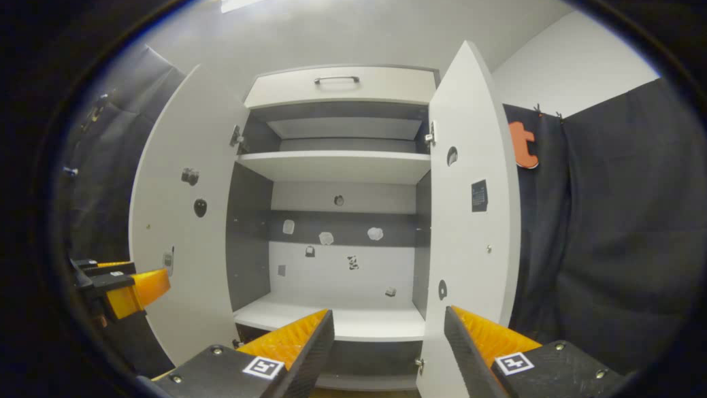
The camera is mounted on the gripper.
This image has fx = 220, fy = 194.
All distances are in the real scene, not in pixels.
Query: For the log: distance between the spot at 212,177 and the spot at 235,120? No need to be exact. Say it as you would aloud.
Result: Seven inches
Query: For the log: distance between the spot at 381,364 and the spot at 467,167? No need to be exact. Say it as you would aloud.
Result: Twenty-five inches
Query: For the log: distance between the spot at 416,137 and the spot at 241,284? No need to be exact. Say it as you would aloud.
Result: Twenty-nine inches
Query: What's the distance to the spot at 292,353 from the camera position? No need to be exact. Say it as you would aloud.
Result: Three inches
Query: The spot at 416,137 is how far from the camera? No need to be exact. Say it as you would aloud.
Result: Twenty-six inches
Query: Could you estimate how much farther the spot at 381,364 is from the camera than the spot at 467,167? No need to be exact. Say it as you would aloud.
Result: Eight inches
Query: Tell me the distance from the camera to the spot at 212,177. No need to be exact. Say it as you would aloud.
Result: Seventeen inches
Query: Camera-to-spot at 235,120 range? No need to be exact. Say it as you would aloud.
Result: Nineteen inches
